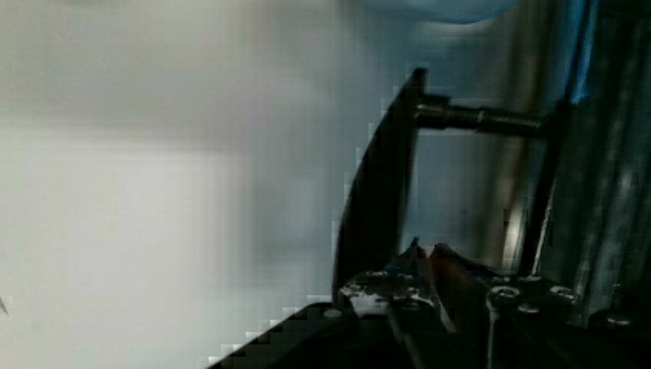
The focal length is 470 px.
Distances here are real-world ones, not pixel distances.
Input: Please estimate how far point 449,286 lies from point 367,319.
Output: 5.1 centimeters
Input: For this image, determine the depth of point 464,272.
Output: 14.3 centimeters
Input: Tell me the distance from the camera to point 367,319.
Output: 11.1 centimeters
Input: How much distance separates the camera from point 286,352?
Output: 9.2 centimeters
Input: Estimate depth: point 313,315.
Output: 10.6 centimeters
